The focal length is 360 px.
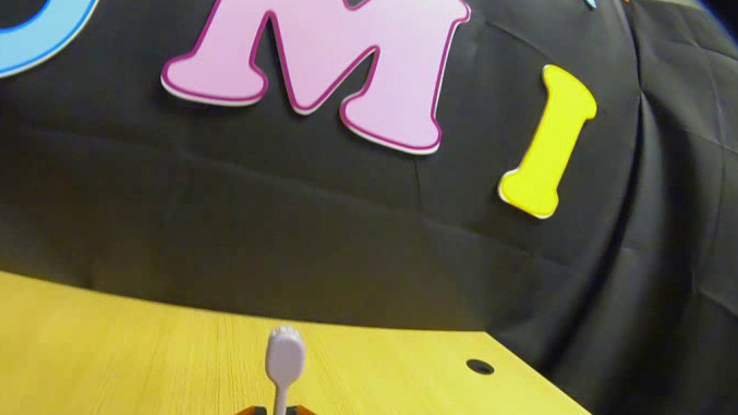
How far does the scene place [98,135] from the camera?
0.982 ft

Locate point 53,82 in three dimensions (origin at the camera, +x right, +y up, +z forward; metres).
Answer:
(-0.334, 0.188, 0.252)

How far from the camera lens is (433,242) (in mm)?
527

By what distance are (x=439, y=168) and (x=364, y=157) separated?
0.12 meters

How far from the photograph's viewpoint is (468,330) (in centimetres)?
63.9

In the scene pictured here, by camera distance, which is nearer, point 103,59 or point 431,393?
point 103,59

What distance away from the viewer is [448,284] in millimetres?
569

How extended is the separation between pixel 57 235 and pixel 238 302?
273mm

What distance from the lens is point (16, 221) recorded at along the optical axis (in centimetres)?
27.4

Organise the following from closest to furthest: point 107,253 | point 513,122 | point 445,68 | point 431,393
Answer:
point 107,253 → point 431,393 → point 445,68 → point 513,122

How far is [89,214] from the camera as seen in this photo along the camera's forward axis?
1.048 ft

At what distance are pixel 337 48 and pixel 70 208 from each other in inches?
15.47

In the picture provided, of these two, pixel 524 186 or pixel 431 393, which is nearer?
pixel 431 393

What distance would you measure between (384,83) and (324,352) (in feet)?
1.33

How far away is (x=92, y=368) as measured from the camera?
0.746 ft

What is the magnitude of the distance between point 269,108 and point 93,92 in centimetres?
20.8

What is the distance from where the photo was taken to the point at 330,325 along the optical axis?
506mm

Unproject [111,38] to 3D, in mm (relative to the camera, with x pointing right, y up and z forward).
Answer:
(-261, 235, 269)

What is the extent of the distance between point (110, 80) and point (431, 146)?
41.2 cm

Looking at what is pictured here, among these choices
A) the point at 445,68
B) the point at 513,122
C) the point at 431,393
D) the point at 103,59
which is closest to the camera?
the point at 103,59

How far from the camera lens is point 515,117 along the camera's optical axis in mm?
527

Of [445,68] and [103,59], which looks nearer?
[103,59]

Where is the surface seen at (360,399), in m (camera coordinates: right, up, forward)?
(0.002, -0.245, 0.343)
